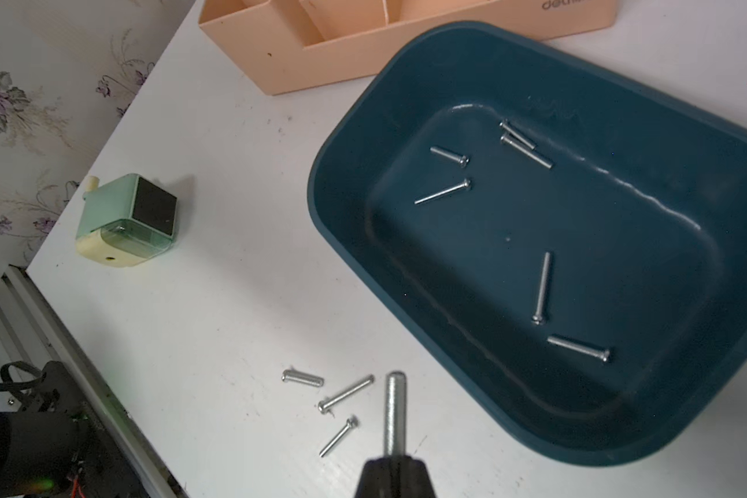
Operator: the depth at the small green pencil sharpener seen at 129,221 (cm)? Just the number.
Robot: 37
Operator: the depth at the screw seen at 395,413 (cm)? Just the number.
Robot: 10
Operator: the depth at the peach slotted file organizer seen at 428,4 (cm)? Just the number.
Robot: 32
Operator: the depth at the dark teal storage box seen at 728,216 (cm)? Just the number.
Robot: 21
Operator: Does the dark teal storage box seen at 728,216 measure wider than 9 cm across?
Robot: Yes.
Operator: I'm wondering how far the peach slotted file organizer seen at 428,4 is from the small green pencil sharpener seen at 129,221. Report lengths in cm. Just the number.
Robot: 33
